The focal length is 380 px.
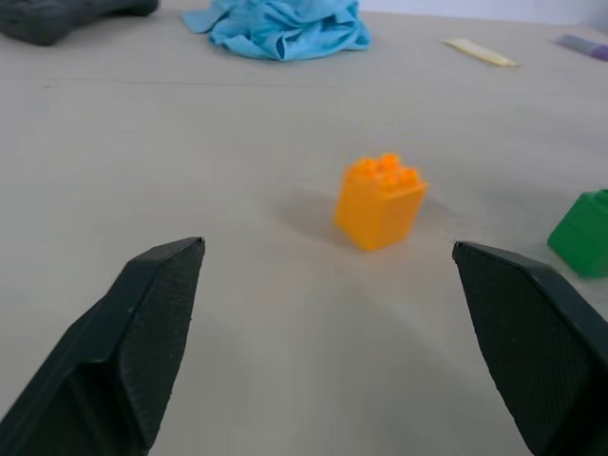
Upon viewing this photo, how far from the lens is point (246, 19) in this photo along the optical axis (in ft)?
1.570

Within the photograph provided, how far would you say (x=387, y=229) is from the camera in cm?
18.9

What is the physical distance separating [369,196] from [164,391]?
13.4 cm

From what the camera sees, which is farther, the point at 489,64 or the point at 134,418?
the point at 489,64

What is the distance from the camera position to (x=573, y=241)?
0.662 ft

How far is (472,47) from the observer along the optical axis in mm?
562

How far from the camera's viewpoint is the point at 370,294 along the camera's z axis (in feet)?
0.547

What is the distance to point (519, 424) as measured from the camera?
71 mm

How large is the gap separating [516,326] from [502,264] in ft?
0.044

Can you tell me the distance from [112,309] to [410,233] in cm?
17.0

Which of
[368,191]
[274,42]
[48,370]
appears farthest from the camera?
[274,42]

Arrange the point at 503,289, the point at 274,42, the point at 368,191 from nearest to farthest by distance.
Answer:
the point at 503,289
the point at 368,191
the point at 274,42

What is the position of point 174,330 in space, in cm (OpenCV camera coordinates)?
(-2.6, 2.1, 7.6)

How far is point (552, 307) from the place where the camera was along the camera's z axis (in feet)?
0.211

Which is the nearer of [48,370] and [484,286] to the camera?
[48,370]

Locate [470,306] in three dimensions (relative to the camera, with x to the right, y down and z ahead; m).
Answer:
(0.041, 0.019, 0.092)

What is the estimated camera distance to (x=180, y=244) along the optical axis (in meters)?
0.090

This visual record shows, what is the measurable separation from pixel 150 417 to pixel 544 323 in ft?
0.236

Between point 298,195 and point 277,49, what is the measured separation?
28.3 cm

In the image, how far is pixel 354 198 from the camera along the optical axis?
19.1 cm

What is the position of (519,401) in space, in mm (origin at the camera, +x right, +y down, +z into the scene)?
(41, 33, 71)

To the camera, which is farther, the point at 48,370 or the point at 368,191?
the point at 368,191
